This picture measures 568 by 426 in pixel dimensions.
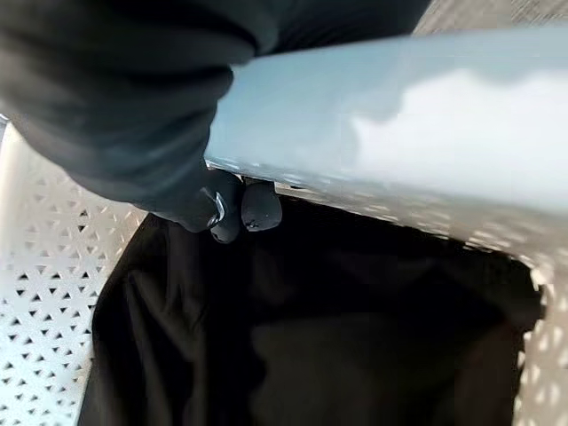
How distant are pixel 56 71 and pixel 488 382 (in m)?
0.199

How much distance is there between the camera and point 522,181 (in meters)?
0.043

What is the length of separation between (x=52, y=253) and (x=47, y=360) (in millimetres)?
73

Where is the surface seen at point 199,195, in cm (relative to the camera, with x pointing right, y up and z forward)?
(-2.2, 0.9, 8.6)

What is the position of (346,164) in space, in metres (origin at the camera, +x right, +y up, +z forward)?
(0.016, 0.013, 0.058)

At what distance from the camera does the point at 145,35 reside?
43mm

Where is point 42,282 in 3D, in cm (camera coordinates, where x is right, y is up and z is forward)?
(-14.0, -3.5, 17.3)

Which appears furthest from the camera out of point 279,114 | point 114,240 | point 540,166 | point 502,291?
point 114,240

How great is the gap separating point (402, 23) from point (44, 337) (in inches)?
9.53

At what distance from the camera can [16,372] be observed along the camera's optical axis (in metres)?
0.179

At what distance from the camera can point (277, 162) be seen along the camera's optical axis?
68mm

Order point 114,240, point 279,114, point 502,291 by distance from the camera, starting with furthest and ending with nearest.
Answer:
point 114,240, point 502,291, point 279,114

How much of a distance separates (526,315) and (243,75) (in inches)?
6.51

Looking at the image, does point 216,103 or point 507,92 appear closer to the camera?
point 507,92

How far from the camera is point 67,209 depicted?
0.174 metres

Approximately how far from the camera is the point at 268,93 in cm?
6.1

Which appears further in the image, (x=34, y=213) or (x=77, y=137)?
(x=34, y=213)

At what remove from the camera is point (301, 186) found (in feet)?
0.304

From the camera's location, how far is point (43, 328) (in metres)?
0.179

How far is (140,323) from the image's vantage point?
0.552ft

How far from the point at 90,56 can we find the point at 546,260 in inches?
5.30

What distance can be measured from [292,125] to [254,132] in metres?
0.011

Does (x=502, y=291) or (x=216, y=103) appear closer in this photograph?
(x=216, y=103)
